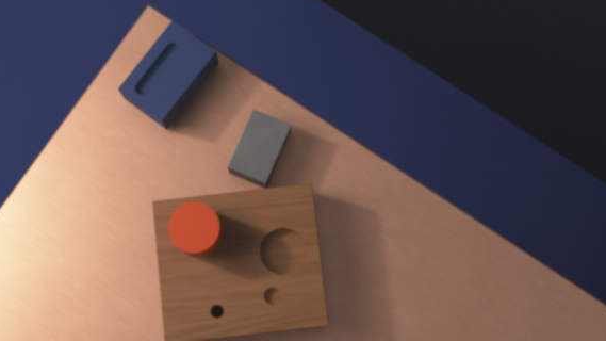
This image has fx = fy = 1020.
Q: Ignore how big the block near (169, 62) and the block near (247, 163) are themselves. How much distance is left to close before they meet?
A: 6.5 centimeters
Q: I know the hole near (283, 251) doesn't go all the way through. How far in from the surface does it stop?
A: 0.9 centimeters
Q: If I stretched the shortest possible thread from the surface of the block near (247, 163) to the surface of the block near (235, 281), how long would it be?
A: 0.7 centimeters
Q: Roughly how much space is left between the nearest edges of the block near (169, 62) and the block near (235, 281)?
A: 8.0 centimeters
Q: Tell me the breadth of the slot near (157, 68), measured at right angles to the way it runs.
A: 1.4 centimeters
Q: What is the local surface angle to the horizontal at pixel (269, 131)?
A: 0 degrees
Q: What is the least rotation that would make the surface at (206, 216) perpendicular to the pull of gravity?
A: 0 degrees
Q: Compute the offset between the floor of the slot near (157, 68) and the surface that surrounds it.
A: 0.5 centimeters
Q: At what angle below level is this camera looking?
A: 80 degrees
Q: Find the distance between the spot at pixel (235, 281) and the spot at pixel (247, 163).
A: 11.9 centimeters
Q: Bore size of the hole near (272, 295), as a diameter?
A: 1.7 centimeters
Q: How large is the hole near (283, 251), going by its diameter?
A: 4.5 centimeters
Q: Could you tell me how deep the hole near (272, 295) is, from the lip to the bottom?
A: 0.5 centimeters
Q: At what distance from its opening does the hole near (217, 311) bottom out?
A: 1.9 centimeters
